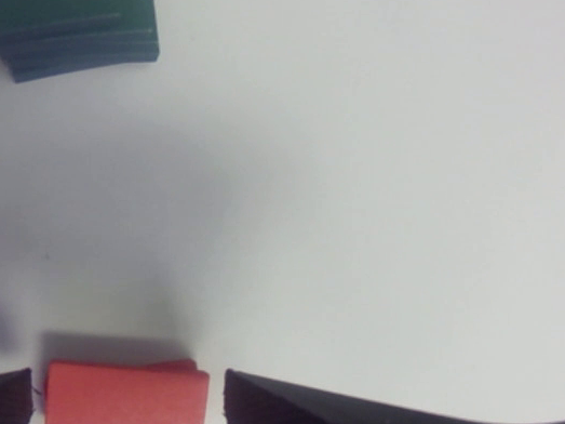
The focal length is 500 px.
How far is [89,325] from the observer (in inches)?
4.86

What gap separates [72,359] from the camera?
120 mm

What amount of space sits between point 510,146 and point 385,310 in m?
0.097

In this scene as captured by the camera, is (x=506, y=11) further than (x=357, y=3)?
Yes

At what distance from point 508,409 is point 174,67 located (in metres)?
0.186

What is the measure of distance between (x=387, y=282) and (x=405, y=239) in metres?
0.016

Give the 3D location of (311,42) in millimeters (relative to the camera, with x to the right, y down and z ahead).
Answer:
(12, -57, 163)

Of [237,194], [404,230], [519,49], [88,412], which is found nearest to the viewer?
[88,412]

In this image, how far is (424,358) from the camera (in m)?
0.167

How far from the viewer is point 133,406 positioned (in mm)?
119

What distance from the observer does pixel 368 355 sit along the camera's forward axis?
0.157 meters

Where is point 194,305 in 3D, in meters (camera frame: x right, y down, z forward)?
(-0.024, 0.026, 0.136)

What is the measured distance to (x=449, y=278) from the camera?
17.5cm

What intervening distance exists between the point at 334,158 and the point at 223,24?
55 mm

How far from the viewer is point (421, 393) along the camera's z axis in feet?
0.543

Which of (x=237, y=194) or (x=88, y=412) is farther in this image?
(x=237, y=194)

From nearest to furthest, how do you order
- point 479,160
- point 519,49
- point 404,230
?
point 404,230
point 479,160
point 519,49

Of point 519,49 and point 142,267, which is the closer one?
point 142,267

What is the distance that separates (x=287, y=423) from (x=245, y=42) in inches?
4.54

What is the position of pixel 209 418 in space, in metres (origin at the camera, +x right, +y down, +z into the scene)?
(-0.019, 0.059, 0.134)

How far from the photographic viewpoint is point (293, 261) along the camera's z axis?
0.150 m

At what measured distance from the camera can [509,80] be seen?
8.09 inches

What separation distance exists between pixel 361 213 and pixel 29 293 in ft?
0.343
